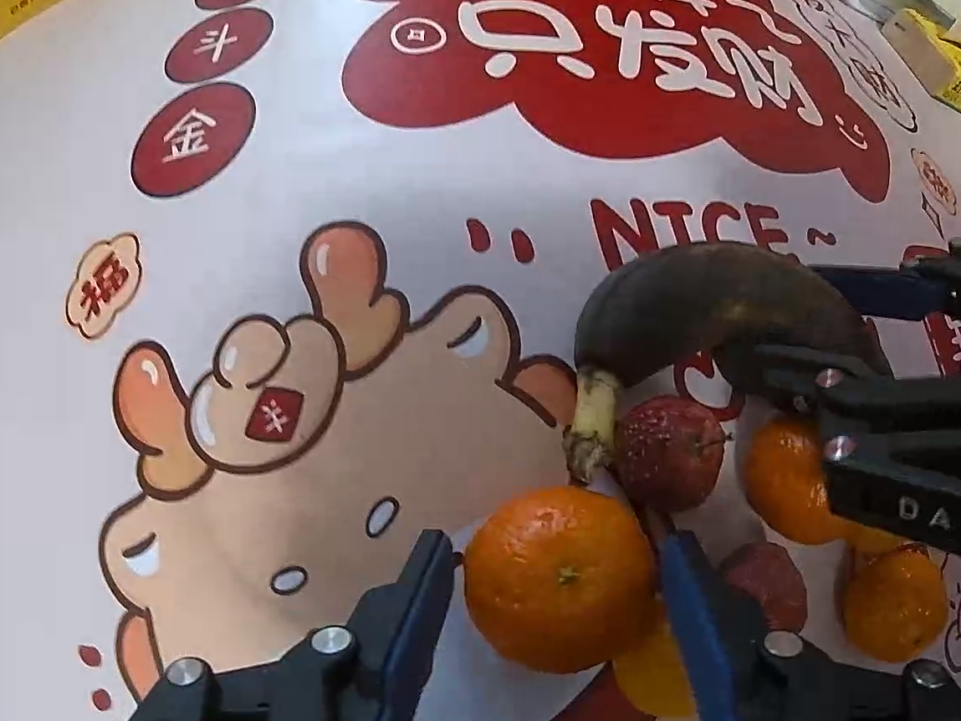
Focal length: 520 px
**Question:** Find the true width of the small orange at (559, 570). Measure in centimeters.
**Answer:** 4.4 centimeters

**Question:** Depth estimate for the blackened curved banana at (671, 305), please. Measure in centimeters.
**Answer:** 14.2 centimeters

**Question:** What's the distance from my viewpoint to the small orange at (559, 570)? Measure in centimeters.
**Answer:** 10.6 centimeters

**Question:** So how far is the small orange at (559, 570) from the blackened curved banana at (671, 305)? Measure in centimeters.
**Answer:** 8.0 centimeters

